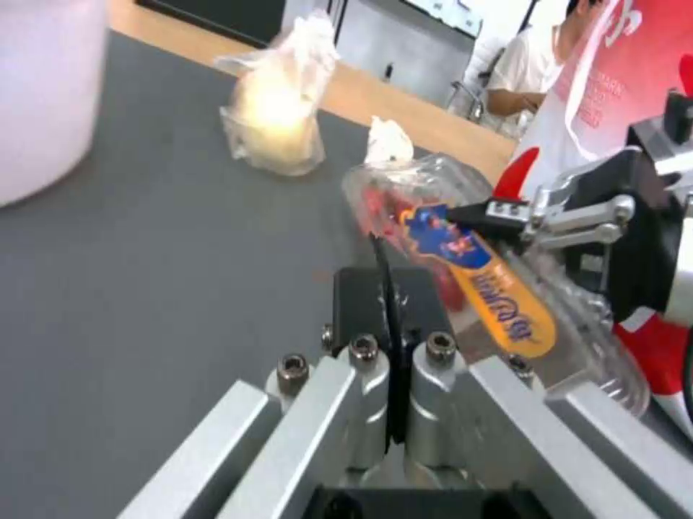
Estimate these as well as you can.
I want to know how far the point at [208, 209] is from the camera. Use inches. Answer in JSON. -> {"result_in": 9.7}
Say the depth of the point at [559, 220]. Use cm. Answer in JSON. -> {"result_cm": 19.6}
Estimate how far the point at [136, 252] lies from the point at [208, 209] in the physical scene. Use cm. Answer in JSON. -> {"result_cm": 5.8}
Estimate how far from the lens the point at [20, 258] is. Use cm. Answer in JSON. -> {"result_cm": 16.8}
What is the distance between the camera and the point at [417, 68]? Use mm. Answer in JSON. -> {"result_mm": 3404}
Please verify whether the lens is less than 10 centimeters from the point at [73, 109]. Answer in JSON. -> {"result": false}
